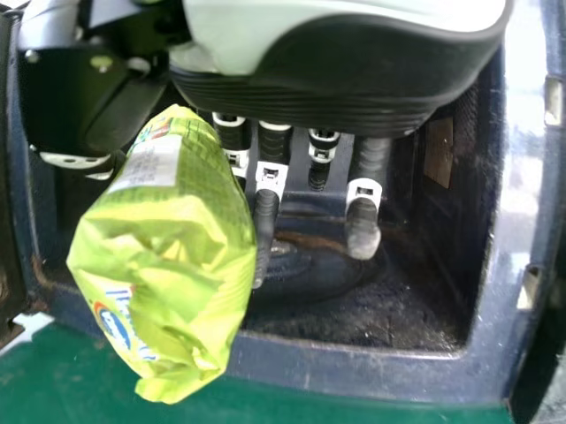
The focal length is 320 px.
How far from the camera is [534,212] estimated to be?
0.413 ft

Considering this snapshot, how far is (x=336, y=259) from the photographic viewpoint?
0.963ft

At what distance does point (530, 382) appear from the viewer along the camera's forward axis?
12.0 centimetres

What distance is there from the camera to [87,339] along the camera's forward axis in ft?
0.63

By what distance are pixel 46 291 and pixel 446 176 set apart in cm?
32.1

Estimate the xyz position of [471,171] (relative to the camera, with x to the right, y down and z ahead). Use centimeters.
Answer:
(10.4, -1.1, 17.2)

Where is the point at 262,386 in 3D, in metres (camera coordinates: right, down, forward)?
(-0.019, 0.116, 0.169)

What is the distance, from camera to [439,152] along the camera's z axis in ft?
0.87

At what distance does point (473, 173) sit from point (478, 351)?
0.10 metres

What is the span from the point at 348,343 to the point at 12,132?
10.32 inches

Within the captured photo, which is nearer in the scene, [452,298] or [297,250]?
[452,298]

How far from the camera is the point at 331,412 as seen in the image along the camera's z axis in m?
0.15

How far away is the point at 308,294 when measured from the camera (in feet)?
0.72

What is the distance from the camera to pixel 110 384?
158 mm

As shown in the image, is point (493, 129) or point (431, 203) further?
point (431, 203)

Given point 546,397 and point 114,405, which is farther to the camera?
point 114,405

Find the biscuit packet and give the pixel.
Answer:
(169, 256)

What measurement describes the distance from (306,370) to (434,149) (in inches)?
8.57
